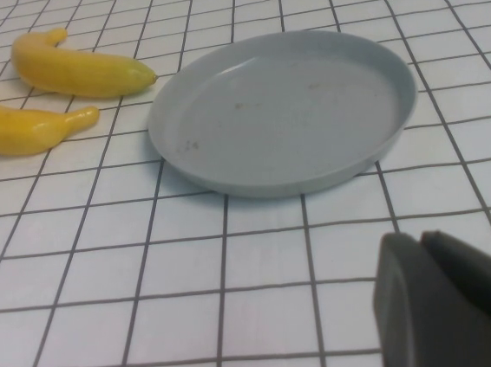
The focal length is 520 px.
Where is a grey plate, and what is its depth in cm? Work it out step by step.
Pixel: (289, 114)
Opposite edges: (148, 132), (415, 97)
Span in pixels = √((415 − 148)² + (132 − 97)²) = 269 px
Actual span ≈ 18.4 cm
Distance from the camera = focal length × actual span / span in pixels = 520 × 18.4 / 269 = 35.6 cm
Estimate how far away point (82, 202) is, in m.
0.364
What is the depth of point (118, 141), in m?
0.411
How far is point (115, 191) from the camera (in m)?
0.366
